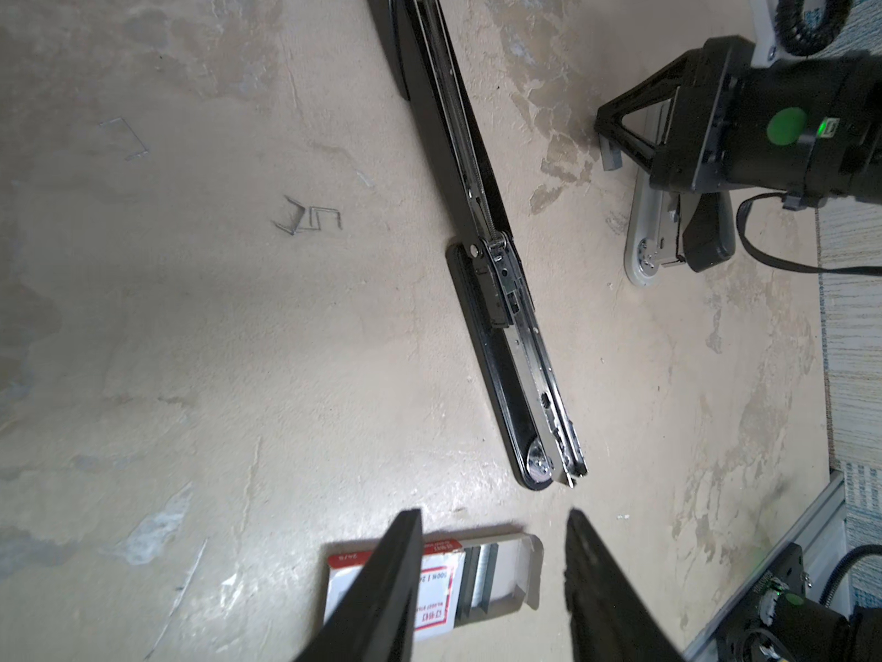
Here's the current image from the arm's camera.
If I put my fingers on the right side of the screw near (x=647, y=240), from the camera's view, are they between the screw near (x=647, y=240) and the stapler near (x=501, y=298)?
no
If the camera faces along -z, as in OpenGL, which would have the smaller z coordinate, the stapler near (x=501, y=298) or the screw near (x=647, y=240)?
the screw
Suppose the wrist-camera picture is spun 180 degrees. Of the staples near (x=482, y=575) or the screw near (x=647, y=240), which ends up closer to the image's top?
the staples
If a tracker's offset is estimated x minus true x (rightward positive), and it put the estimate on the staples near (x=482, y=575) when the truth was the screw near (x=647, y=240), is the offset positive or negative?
negative
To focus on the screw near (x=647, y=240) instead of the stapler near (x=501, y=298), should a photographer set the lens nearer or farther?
farther
